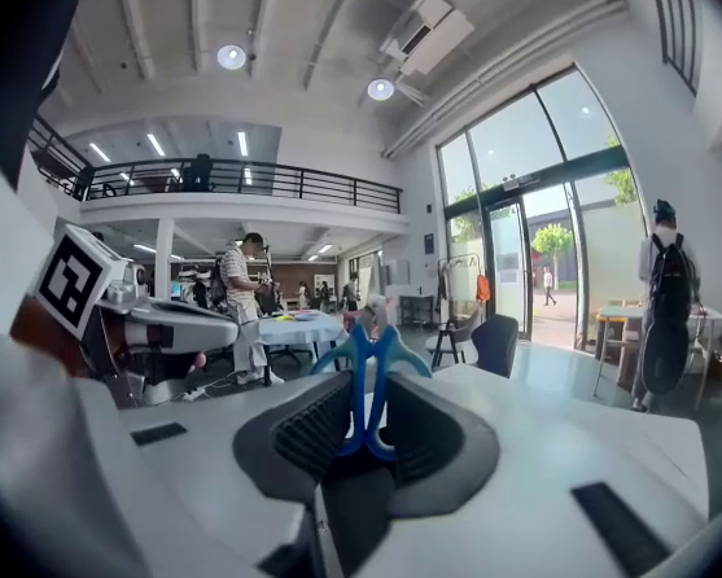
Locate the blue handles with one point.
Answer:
(368, 390)

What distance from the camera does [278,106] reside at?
3.653 m

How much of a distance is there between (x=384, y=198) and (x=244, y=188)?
132.84 inches

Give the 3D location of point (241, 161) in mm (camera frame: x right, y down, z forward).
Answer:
(-2682, -2762, 3477)

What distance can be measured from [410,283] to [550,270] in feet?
10.250

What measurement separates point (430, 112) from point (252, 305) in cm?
503.3

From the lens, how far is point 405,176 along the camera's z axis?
4.823m

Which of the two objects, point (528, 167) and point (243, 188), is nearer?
point (528, 167)

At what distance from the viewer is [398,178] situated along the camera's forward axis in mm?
5040

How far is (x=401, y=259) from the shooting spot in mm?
5066

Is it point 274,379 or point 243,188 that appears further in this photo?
point 243,188

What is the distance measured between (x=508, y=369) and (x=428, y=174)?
458.6 cm

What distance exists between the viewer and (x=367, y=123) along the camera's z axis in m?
4.583

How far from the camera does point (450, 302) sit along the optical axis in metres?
4.100

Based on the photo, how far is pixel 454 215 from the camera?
12.604 feet

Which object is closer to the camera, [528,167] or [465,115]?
[528,167]

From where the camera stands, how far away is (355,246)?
5959 millimetres

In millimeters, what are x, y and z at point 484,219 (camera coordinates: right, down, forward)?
(2348, -1314, 3188)
